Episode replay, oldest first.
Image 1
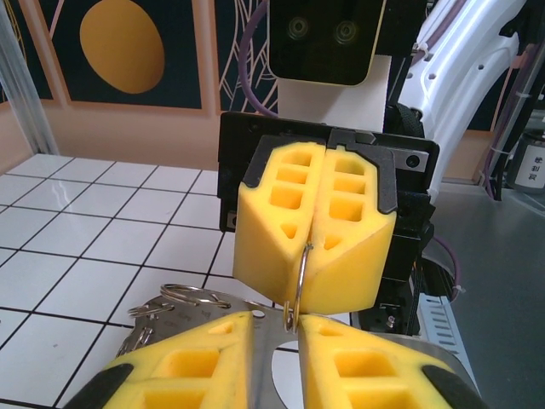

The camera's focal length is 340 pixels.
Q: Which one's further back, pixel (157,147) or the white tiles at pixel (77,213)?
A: Pixel (157,147)
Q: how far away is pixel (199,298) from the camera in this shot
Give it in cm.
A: 43.0 cm
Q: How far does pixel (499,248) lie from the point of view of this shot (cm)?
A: 54.3 cm
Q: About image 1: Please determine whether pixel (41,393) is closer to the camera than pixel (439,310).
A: Yes
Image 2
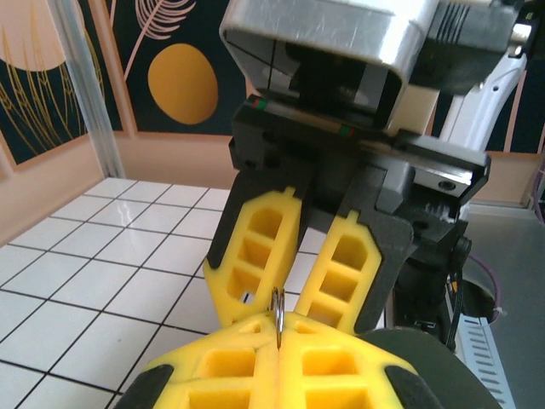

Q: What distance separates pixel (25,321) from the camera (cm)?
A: 48.0 cm
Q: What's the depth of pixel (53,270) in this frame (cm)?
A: 57.5 cm
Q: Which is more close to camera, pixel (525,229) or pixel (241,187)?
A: Pixel (241,187)
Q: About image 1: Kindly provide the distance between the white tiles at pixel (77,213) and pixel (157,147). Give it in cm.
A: 25.8 cm
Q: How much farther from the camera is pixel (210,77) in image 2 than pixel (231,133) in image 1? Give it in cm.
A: 59.4 cm
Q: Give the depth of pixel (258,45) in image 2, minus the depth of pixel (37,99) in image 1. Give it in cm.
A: -67.4 cm
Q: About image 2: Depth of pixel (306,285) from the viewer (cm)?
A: 11.2 cm
